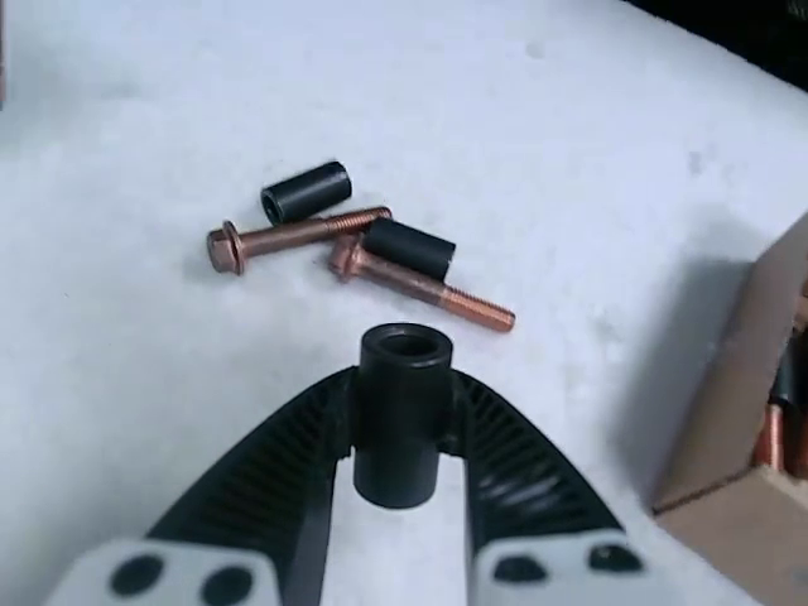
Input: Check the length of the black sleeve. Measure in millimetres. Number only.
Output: 41
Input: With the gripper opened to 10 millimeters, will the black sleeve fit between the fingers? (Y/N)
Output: N
